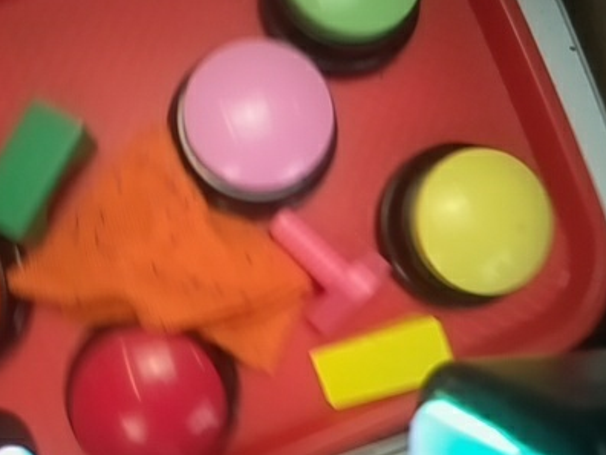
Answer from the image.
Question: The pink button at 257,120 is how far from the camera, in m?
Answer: Approx. 0.233 m

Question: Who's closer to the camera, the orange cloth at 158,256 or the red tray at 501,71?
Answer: The orange cloth

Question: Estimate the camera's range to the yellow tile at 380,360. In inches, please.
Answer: Approx. 10.1 in

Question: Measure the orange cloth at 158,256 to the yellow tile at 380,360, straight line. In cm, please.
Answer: Approx. 12.2 cm

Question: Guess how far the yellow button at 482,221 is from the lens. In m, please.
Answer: Approx. 0.251 m

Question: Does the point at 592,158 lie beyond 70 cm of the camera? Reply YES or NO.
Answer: NO

